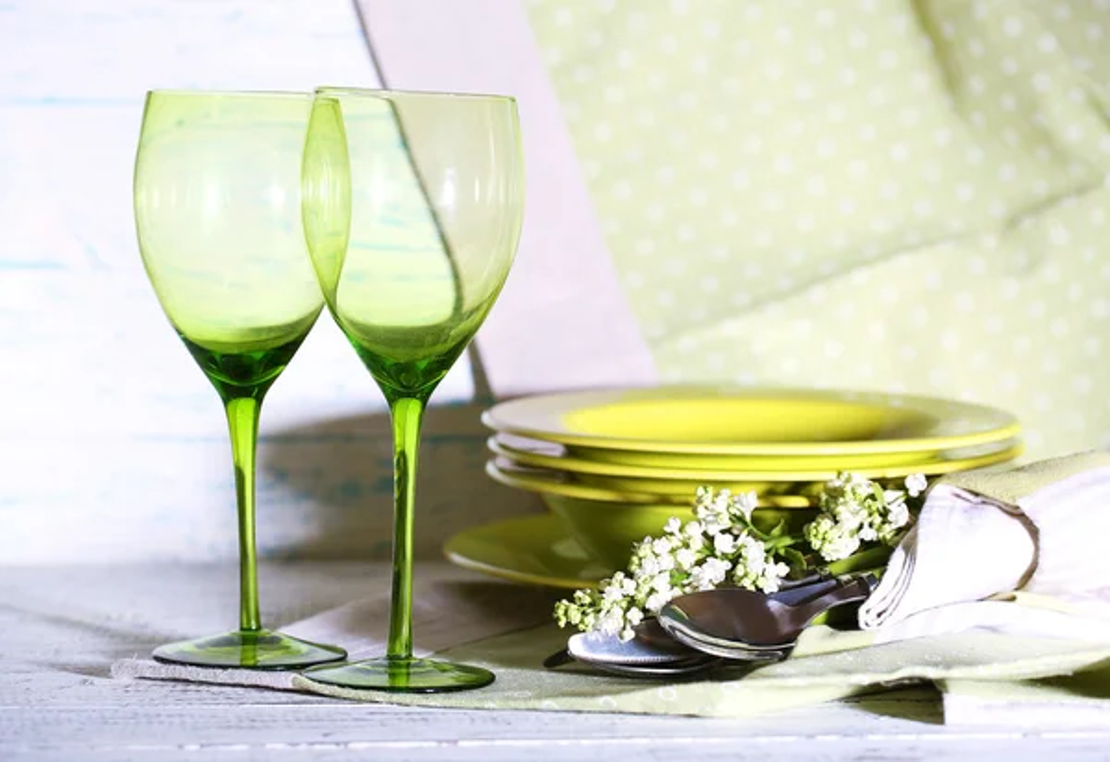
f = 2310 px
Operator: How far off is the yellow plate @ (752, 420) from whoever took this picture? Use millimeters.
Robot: Somewhere near 1014 mm.
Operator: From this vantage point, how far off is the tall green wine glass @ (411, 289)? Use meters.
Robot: Around 0.804 m.
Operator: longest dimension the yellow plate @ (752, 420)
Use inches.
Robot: 9.0 in, roughly.
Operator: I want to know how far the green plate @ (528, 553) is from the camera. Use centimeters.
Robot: The depth is 97.5 cm.
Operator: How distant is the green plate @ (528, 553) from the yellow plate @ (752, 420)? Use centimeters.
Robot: Somewhere around 11.9 cm.
